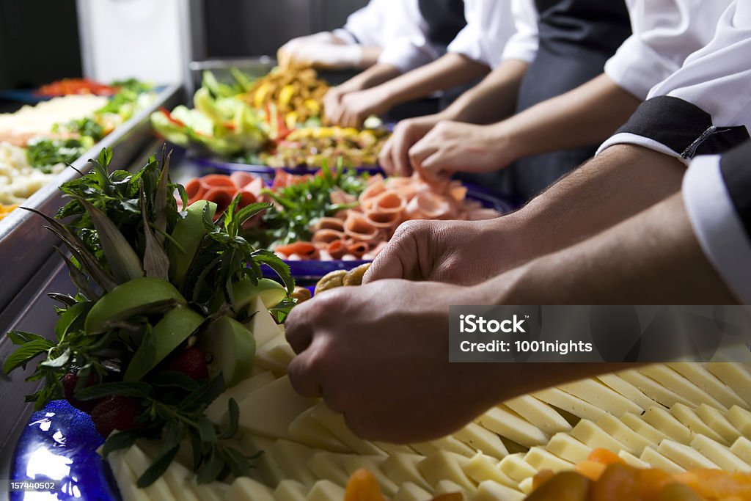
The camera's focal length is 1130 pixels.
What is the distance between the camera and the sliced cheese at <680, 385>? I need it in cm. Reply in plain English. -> The image puts the sliced cheese at <680, 385> at a depth of 80.9 cm.
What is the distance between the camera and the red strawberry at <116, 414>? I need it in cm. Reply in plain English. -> The image puts the red strawberry at <116, 414> at a depth of 72.2 cm.
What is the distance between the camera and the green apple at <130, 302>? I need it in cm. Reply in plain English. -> The image puts the green apple at <130, 302> at a depth of 72.8 cm.
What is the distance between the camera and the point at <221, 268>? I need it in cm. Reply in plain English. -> The image puts the point at <221, 268> at a depth of 78.0 cm.
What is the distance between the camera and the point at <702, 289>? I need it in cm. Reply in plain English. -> The image puts the point at <702, 289> at a depth of 61.9 cm.
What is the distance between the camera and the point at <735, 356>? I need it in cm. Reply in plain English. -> The image puts the point at <735, 356> at a depth of 83.7 cm.
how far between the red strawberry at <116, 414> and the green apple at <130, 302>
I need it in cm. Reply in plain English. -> The 3D distance between the red strawberry at <116, 414> and the green apple at <130, 302> comes to 7.2 cm.
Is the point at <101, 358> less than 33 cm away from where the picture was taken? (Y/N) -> N
